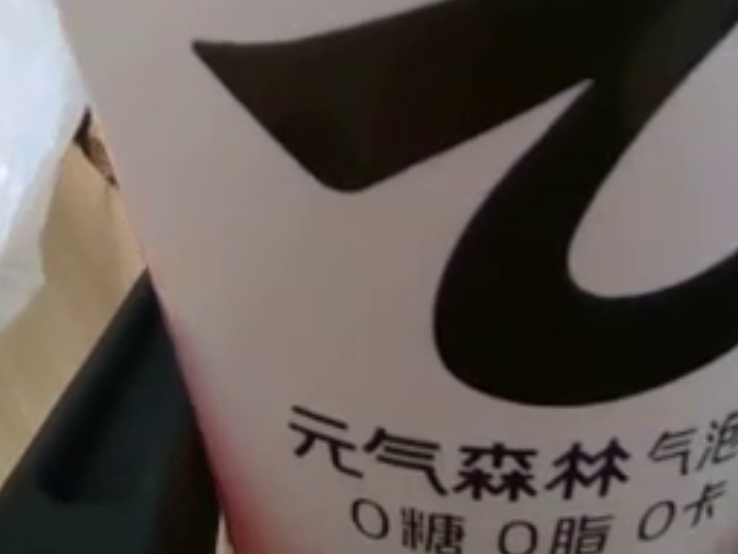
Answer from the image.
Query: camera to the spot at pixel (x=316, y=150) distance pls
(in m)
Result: Approx. 0.056 m.
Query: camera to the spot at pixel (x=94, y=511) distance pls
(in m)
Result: Approx. 0.082 m.
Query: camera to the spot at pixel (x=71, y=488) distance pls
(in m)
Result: Approx. 0.087 m.
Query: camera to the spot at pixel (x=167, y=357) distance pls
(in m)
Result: Approx. 0.098 m.
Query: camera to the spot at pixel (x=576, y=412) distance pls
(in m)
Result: Approx. 0.067 m.
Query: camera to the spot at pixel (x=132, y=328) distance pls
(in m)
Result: Approx. 0.100 m.
